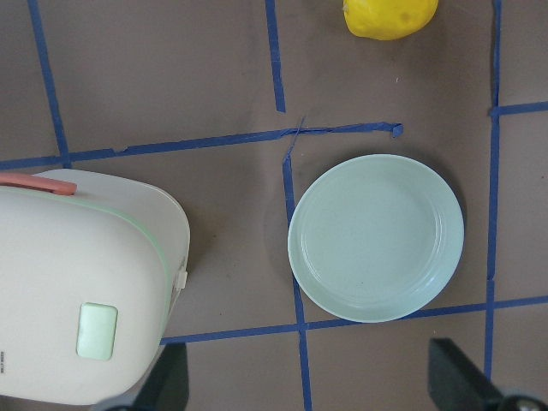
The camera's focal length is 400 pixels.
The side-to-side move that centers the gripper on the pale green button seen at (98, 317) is 142 millimetres to the left.
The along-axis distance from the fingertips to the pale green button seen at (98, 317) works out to 125 millimetres.
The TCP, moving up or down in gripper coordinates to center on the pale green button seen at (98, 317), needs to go 34 millimetres down.
